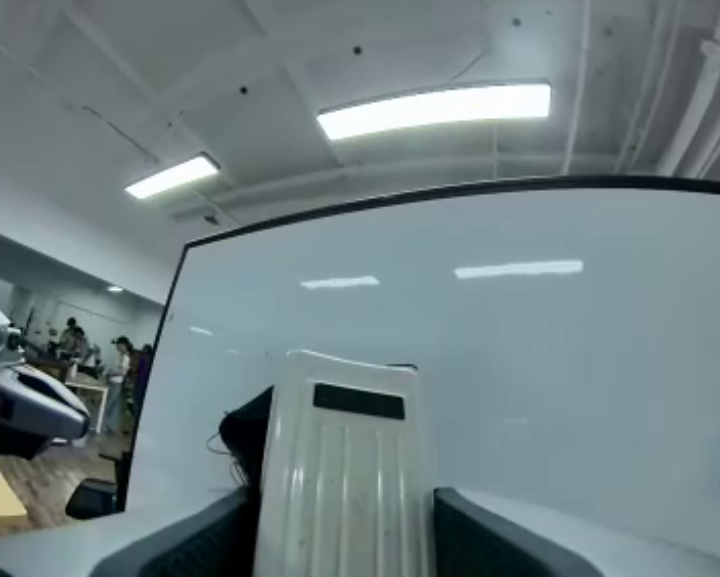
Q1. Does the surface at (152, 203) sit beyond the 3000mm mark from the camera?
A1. yes

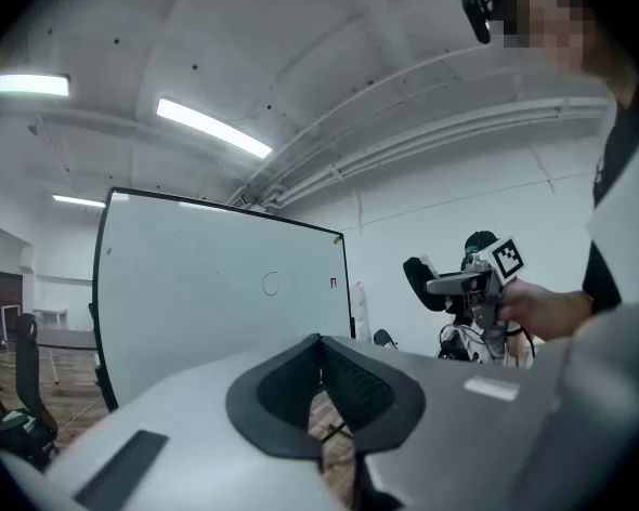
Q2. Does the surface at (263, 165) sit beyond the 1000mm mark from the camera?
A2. yes

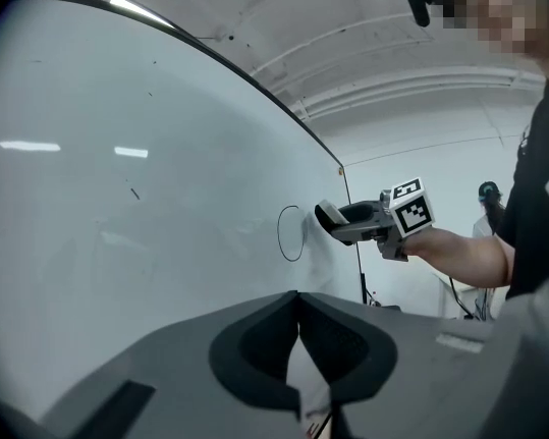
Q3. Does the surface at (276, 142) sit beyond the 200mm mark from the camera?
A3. yes

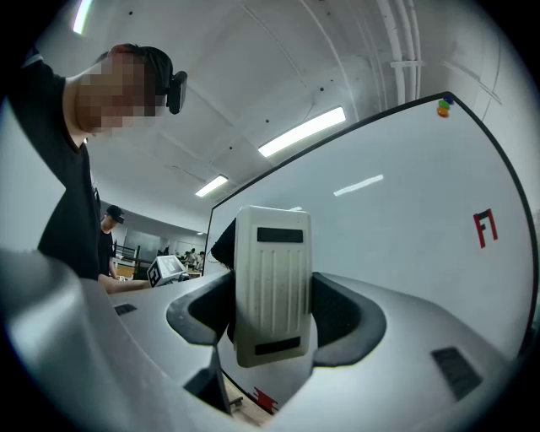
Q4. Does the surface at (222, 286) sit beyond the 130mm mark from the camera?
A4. no

